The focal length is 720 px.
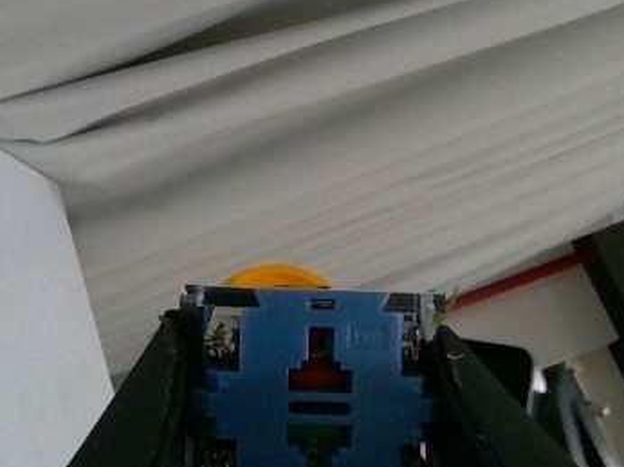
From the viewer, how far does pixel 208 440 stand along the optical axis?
3.57 inches

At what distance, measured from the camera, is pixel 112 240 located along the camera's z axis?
0.947 metres

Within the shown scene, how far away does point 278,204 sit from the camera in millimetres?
980

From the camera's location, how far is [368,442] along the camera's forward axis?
9.1 centimetres

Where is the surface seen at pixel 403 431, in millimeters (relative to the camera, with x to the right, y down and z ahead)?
(11, 24, 91)

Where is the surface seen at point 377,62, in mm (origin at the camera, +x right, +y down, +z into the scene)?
(70, -187, 781)

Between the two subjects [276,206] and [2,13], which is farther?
[276,206]

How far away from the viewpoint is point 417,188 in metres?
1.183

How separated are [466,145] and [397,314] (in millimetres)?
956

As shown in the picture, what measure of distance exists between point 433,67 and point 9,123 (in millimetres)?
514

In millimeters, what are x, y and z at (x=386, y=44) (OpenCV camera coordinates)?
(78, -200, 758)

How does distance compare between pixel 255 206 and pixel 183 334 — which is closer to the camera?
pixel 183 334

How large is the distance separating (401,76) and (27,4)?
51.0 cm

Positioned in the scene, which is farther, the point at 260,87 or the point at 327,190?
the point at 327,190

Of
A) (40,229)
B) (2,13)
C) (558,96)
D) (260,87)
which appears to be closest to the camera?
(2,13)

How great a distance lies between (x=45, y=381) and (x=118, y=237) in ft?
0.918

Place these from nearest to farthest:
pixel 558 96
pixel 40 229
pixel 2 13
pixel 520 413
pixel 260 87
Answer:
pixel 520 413, pixel 2 13, pixel 260 87, pixel 40 229, pixel 558 96

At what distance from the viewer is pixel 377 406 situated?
0.091m

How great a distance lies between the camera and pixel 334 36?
690 millimetres

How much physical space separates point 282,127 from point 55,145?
286 millimetres

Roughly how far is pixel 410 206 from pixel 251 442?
1.221 m

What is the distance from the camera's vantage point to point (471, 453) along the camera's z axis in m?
0.082

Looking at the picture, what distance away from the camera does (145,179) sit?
0.925 metres
